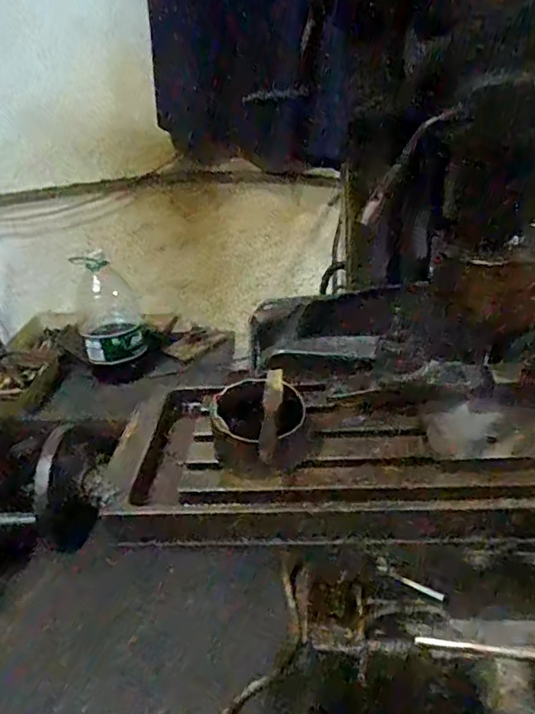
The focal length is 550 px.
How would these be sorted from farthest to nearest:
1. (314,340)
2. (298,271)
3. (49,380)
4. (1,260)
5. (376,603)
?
(1,260), (298,271), (49,380), (314,340), (376,603)

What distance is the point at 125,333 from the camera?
160.0cm

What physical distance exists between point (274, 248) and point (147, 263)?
1.792ft

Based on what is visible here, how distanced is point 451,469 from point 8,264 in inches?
77.61

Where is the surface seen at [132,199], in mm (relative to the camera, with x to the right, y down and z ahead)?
(-474, -553, 1949)

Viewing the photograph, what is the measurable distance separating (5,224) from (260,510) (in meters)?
1.886

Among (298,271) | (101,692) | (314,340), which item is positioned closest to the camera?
(314,340)

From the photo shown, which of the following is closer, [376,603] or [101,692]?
[376,603]

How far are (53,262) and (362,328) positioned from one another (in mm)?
1651

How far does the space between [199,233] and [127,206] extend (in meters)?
0.310

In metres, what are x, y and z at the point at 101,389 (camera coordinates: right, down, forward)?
(-0.512, 0.101, 1.714)

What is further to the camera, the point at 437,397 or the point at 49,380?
the point at 49,380

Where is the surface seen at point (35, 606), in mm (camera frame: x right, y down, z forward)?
(-557, 598, 1329)

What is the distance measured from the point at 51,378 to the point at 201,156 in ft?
2.630

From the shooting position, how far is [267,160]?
1601mm

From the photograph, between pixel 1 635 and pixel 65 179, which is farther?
pixel 65 179

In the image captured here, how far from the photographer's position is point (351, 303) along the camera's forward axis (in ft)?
2.961

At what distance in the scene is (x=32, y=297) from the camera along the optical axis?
223.3 cm

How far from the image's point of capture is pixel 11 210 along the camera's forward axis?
2.005m

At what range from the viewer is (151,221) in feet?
6.563

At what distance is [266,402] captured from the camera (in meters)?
0.647

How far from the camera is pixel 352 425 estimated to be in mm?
662

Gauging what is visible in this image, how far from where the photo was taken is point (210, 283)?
1945 millimetres
